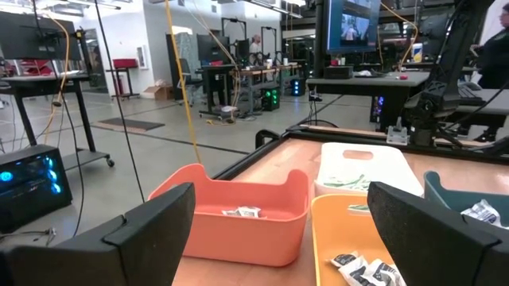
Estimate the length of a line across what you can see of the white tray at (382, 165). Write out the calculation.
Real size ≈ 14.6 cm
Edge pixels: (320, 169), (411, 170)
Size in pixels = √((411 - 320)² + (170 - 169)²) = 91 px
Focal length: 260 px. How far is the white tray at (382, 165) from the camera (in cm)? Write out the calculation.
Depth = focal length × real size / size in pixels = 260 × 14.6 / 91 = 41.7 cm
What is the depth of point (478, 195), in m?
0.350
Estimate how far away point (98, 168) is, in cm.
237.7
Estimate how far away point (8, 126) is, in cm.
314.5
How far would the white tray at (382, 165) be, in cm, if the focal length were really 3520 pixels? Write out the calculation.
Depth = focal length × real size / size in pixels = 3520 × 14.6 / 91 = 564.7 cm
